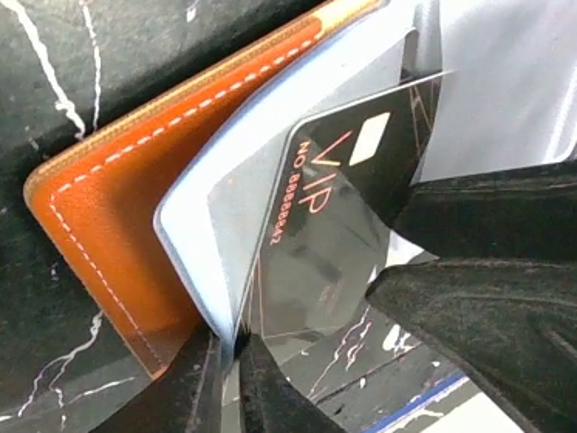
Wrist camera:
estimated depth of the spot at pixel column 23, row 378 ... 122mm.
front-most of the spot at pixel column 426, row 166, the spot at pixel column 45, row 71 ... The spot at pixel column 45, row 71.
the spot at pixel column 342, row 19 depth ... 111mm.
